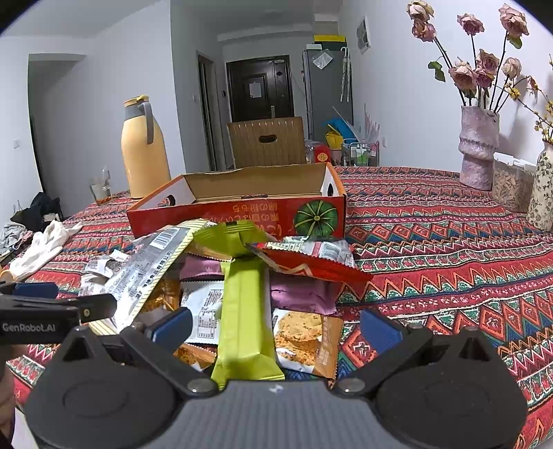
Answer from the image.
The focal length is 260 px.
The long green packet located at (241, 311) — depth?
A: 20.0cm
B: 13.3cm
C: 8.8cm
D: 30.3cm
A

The red packet located at (311, 259) — depth?
A: 2.5cm
B: 9.8cm
C: 5.0cm
D: 19.4cm
D

Pixel (183, 245) — depth?
A: 178.9cm
B: 49.7cm
C: 26.2cm
D: 94.3cm
C

Pixel (334, 146) — depth?
A: 118.9cm
B: 56.4cm
C: 250.5cm
C

Pixel (387, 195) — depth?
A: 51.8cm
B: 26.7cm
A

The orange cookie packet located at (307, 340) — depth?
A: 34.6cm
B: 63.0cm
C: 10.4cm
D: 19.0cm
D

